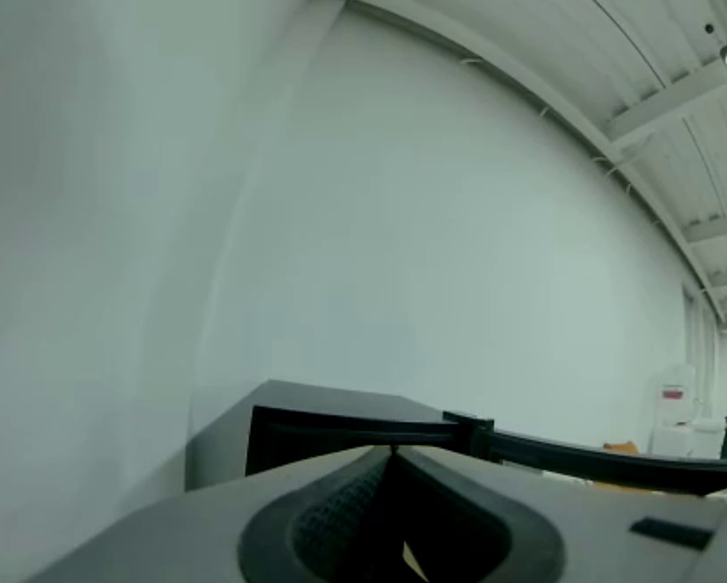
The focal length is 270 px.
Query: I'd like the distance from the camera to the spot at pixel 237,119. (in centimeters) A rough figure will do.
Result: 72cm
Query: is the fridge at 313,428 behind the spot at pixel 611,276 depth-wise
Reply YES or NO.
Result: NO
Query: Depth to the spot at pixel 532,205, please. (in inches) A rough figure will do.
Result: 43in
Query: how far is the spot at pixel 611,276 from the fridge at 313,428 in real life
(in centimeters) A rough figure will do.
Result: 187cm
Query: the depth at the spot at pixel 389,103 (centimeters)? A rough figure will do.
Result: 95cm
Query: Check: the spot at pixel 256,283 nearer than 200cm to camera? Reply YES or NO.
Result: YES
